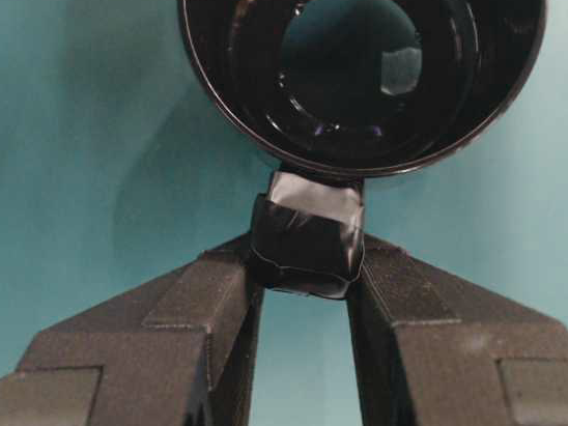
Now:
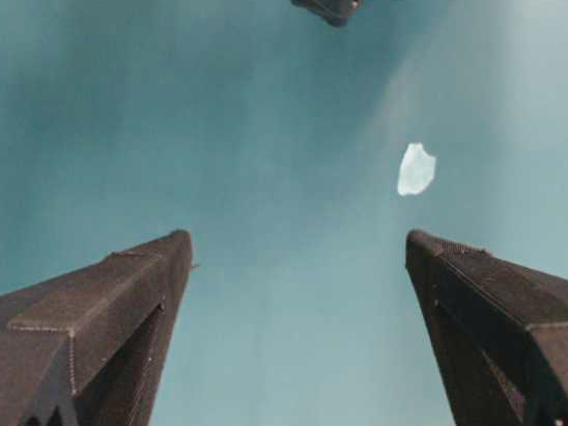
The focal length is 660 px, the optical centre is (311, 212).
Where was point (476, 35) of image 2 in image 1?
[474, 241]
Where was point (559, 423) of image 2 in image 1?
on the gripper
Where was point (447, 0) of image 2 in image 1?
[438, 196]
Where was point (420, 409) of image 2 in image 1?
out of view
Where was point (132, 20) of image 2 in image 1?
[45, 220]
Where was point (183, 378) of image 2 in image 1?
out of view
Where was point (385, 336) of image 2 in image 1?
out of view
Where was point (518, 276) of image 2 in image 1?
on the gripper
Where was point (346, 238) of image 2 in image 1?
out of view
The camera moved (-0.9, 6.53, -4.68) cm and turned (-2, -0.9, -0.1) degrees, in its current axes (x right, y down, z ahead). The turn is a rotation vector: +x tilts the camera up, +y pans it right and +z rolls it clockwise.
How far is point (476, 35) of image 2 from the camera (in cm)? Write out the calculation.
In image 1: (474, 241)
Lens distortion: small
Without the rotation = (474, 241) rotated by (2, 0.9, 0.1) degrees = (485, 218)
Parallax in y = 218 - 35 = 183 px
Pixels from centre = 218 - 212 = 6 px
Depth = (focal length × move down - pixels from centre × move ahead) / parallax = (660 × 6.53 - 6 × (-4.68)) / 183 = (4309.8 - (-28.08)) / 183 = 4337.88 / 183 = 23.7 cm
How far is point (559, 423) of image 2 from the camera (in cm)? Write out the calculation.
In image 1: it moves with the camera, so can't triangulate
Depth by eye ≈ 8.9 cm
